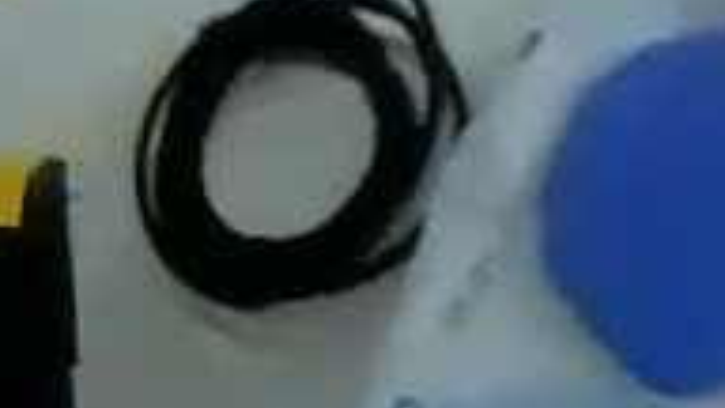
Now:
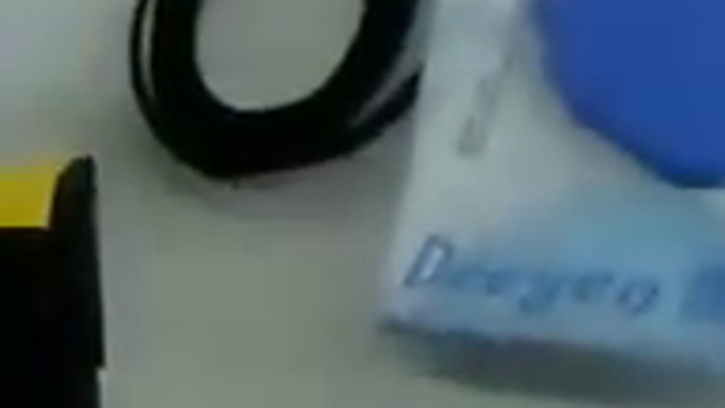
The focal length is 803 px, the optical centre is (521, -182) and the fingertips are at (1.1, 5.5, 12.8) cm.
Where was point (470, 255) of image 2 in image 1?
out of view
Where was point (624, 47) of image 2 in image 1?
[622, 247]
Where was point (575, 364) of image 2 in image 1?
out of view
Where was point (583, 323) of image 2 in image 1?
out of view
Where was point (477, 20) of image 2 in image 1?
[480, 199]
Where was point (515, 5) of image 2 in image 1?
[520, 189]
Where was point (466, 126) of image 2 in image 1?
[452, 302]
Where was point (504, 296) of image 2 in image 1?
out of view
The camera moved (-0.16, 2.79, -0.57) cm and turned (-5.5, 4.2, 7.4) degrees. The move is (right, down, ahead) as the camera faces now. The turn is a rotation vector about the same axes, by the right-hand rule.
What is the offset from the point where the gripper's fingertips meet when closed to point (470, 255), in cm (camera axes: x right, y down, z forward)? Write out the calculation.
In image 1: out of view, so can't triangulate
Depth: about 15.4 cm
Right of the camera: about -1.1 cm
Down from the camera: about 9.4 cm
From the fingertips = (right, down, depth) - fingertips = (-1.1, 9.4, 15.4) - (1.1, 5.5, 12.8) = (-2.2, 3.9, 2.6) cm
Between the fingers? no
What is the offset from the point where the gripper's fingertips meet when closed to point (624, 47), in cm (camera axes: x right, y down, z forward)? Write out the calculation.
In image 1: (622, 247)
Lens distortion: too large to triangulate
Depth: about 18.9 cm
Right of the camera: about 2.5 cm
Down from the camera: about 5.6 cm
From the fingertips = (right, down, depth) - fingertips = (2.5, 5.6, 18.9) - (1.1, 5.5, 12.8) = (1.4, 0.1, 6.1) cm
Between the fingers? no
